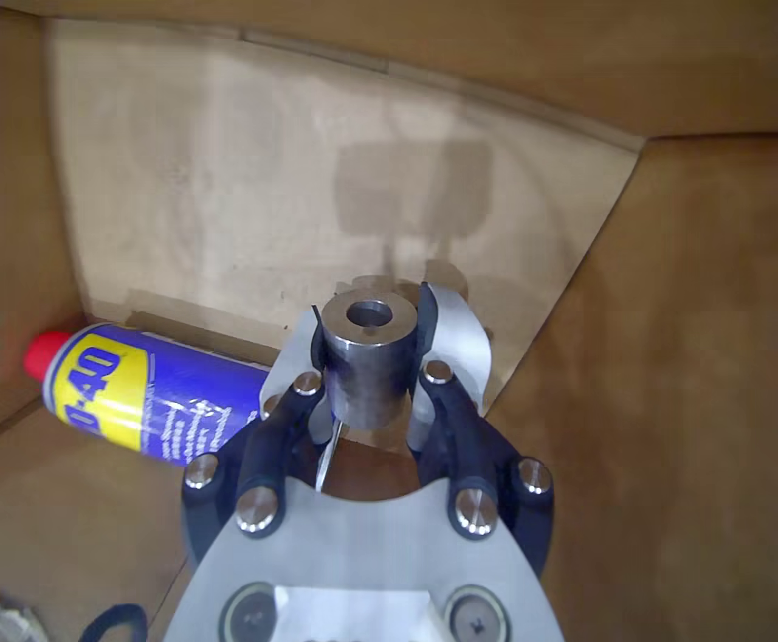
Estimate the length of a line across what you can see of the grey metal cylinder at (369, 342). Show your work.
Physical size ≈ 5.9 cm
Endpoints: (369, 290), (369, 429)
Size in pixels = 429 - 290 = 139 px
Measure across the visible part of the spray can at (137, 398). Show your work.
Physical size ≈ 5.9 cm
Endpoints: (123, 445), (157, 335)
Size in pixels = √((157 - 123)² + (445 - 335)²) = 115 px
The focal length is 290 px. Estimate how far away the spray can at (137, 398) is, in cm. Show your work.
Depth = focal length × physical size / size in pixels = 290 × 5.9 / 115 = 14.9 cm
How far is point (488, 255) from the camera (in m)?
0.14
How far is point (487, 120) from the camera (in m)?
0.12
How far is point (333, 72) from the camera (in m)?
0.12
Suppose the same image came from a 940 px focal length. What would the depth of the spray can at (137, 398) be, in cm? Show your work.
Depth = focal length × physical size / size in pixels = 940 × 5.9 / 115 = 48.2 cm
